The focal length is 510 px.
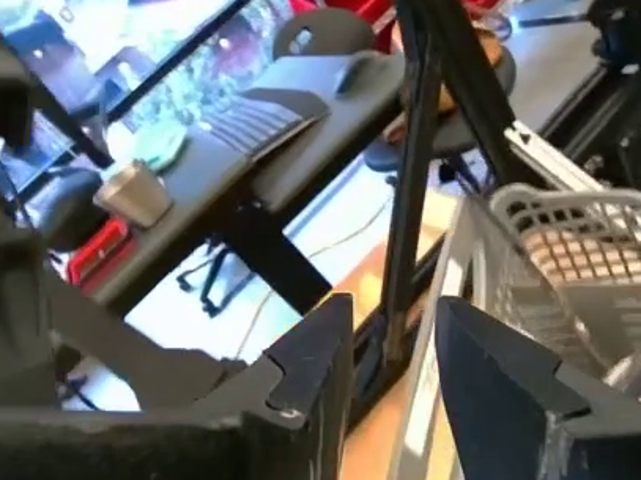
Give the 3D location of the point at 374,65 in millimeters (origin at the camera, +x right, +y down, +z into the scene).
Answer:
(90, -294, 848)

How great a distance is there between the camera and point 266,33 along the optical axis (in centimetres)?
314.4

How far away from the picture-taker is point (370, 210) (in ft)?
7.246

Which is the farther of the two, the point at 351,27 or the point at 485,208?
the point at 351,27

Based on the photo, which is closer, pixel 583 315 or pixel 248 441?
pixel 248 441

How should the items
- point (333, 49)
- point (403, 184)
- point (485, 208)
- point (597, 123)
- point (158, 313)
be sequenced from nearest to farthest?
point (485, 208) < point (403, 184) < point (597, 123) < point (333, 49) < point (158, 313)

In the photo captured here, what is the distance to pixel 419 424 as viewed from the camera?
0.769 feet

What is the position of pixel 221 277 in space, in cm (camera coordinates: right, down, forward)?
(-51.3, 19.5, 266.7)

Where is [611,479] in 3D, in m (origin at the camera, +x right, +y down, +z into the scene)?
(0.027, 0.022, 0.047)

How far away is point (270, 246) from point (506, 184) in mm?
415

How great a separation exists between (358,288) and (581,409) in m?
0.563

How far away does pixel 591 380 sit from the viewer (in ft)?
0.223

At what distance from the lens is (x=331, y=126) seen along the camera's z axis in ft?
2.696

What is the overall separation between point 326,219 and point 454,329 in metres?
2.289

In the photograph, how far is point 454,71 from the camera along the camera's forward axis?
16.75 inches

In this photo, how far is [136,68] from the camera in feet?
9.747

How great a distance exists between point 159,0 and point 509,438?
3273 mm

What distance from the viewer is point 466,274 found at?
290 mm

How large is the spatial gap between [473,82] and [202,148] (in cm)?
55.4

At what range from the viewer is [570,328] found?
29.0 cm

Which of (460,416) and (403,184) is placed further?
(403,184)

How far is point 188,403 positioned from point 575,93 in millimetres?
537

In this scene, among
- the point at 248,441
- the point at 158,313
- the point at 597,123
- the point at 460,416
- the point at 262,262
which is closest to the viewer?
the point at 248,441
